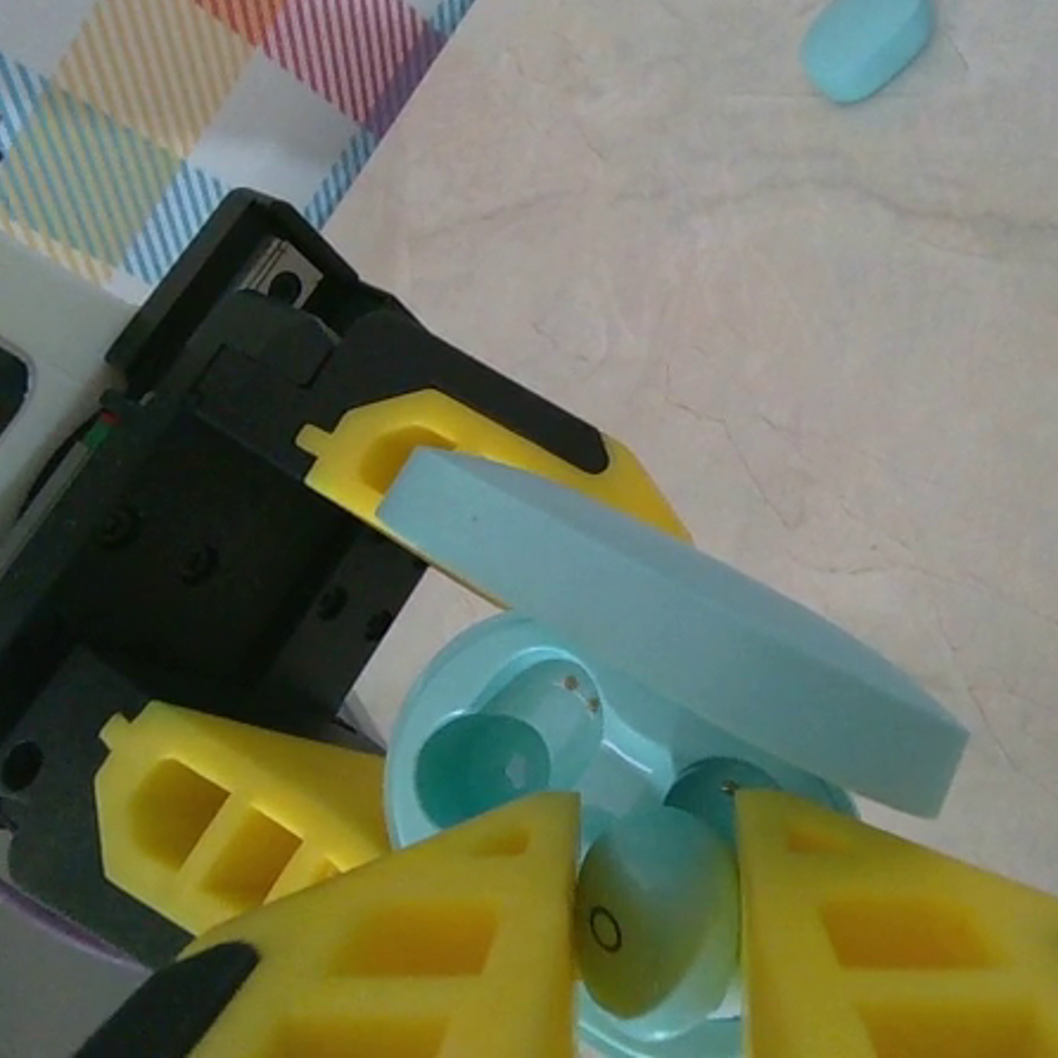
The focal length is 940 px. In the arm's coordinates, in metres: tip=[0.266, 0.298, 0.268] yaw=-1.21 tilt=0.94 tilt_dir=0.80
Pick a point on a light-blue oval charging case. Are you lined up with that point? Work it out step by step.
Light-blue oval charging case: at (636, 665)
Where the gripper would land if lowered vertically: (658, 843)
Gap right in the picture ≈ 0.011 m (measured parallel to the ground, though from here the point appears left of the landing spot)
Gap up in the picture ≈ 0.013 m
Picture right, in the arm's axes = (cos(yaw), sin(yaw)) = (cos(-1.21), sin(-1.21)) = (0.353, -0.936)
Picture up, in the arm's axes = (-sin(yaw), cos(yaw)) = (0.936, 0.353)
Move = gap right · picture right + gap up · picture up = 0.011 · (0.353, -0.936) + 0.013 · (0.936, 0.353) = (0.016, -0.006) m
Target = tip + move = (0.266, 0.298) + (0.016, -0.006) = (0.282, 0.292) m
Length of the move = √(0.016² + (-0.006)²) = 0.017 m
Lined up (within 0.02 m)? 0.017 < 0.02, so yes
